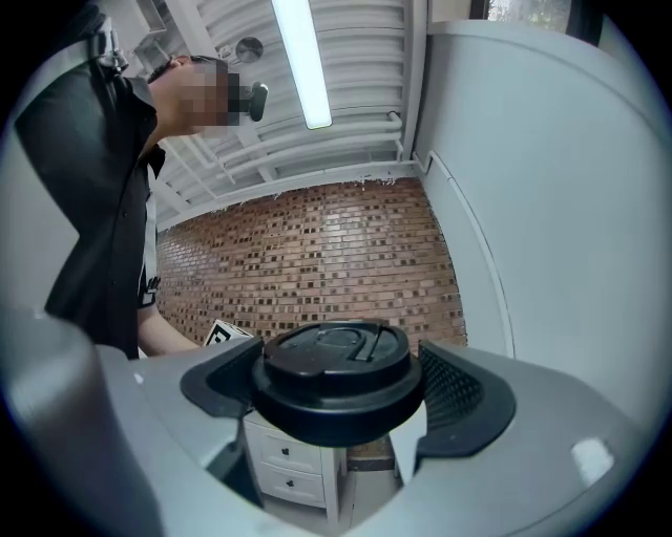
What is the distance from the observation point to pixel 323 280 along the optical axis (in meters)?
1.153

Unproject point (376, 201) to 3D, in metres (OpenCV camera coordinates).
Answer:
(0.320, -0.565, 1.358)

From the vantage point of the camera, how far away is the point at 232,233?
4.840ft

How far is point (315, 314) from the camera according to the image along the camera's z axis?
1.071m

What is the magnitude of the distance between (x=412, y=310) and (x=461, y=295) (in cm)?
38.4

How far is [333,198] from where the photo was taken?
1437 mm

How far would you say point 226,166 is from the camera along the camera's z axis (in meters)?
1.389

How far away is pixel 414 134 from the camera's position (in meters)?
1.231

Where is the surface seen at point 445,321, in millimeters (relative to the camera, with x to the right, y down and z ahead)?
(708, 384, 931)

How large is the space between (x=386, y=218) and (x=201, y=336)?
6.455 ft

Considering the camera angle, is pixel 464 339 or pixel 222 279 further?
pixel 222 279

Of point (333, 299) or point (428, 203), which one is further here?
point (428, 203)

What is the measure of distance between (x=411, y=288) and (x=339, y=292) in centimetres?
49.9

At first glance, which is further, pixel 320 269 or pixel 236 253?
pixel 236 253

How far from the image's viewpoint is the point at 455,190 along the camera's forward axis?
0.865 meters

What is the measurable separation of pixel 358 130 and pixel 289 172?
3.411 ft

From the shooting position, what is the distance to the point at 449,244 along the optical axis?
107.4cm
